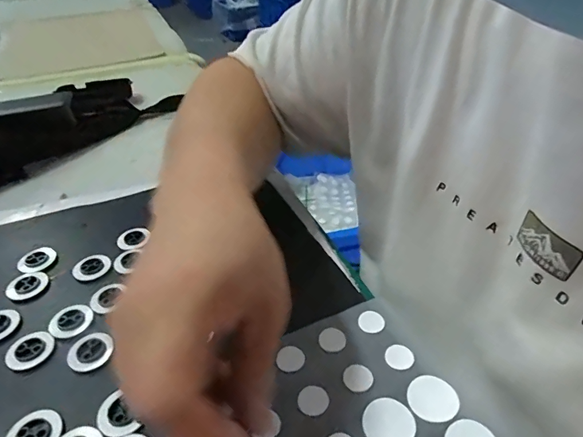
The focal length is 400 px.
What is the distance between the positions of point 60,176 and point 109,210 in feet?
0.324

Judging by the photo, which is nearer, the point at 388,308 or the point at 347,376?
the point at 347,376

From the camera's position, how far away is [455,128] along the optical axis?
23.5cm

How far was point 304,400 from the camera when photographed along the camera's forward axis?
0.237 meters

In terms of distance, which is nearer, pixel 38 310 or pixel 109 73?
pixel 38 310

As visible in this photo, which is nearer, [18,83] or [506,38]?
[506,38]

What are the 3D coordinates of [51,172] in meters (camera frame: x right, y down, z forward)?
(-0.275, -0.053, 0.462)

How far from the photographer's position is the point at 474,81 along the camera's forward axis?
21.9cm

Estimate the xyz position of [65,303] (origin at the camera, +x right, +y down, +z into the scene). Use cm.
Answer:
(-16.8, 6.3, 30.0)

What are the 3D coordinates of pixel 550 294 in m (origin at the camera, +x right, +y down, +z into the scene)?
(0.131, 0.038, 0.203)

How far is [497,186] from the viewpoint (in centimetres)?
22.5

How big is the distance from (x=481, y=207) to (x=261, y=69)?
0.209m

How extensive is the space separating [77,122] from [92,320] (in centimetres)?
35.0

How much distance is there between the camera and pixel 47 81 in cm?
74.9

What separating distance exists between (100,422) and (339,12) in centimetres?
30.5

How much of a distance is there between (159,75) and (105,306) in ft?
1.917

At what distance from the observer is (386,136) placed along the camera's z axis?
30.1 centimetres

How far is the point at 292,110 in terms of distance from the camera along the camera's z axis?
33.7cm

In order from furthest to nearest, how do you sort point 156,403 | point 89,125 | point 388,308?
1. point 89,125
2. point 388,308
3. point 156,403

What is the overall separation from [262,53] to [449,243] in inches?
8.58

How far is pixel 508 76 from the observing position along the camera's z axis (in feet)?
0.659

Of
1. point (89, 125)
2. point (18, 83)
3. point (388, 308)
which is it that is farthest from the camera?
point (18, 83)

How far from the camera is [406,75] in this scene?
0.853 feet
